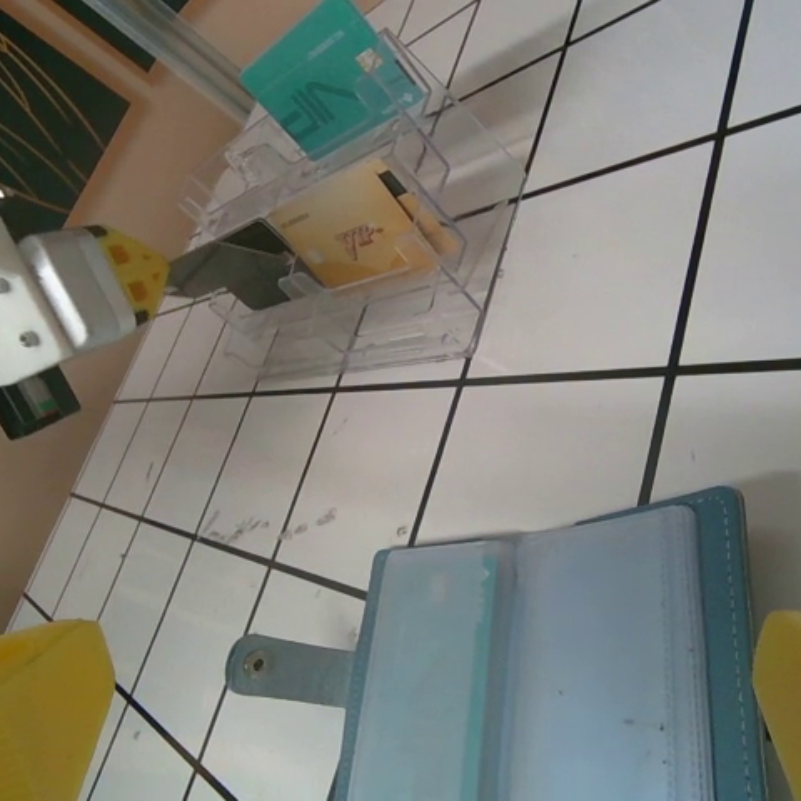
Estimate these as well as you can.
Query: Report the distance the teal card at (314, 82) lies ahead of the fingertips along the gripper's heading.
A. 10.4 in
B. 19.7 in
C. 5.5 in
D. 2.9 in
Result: A
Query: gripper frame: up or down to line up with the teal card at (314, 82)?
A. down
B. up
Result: B
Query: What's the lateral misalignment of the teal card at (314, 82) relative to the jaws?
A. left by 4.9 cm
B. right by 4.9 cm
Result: A
